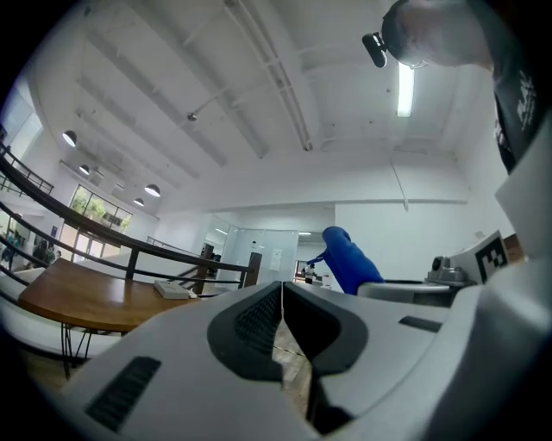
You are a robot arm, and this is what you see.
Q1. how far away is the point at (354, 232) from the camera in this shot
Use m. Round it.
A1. about 1.6 m

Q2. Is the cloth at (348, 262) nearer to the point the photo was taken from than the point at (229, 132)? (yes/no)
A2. yes

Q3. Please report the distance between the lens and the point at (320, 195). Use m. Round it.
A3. about 1.9 m

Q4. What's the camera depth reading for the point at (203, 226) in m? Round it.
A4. about 3.6 m

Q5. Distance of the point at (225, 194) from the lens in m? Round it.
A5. about 3.1 m

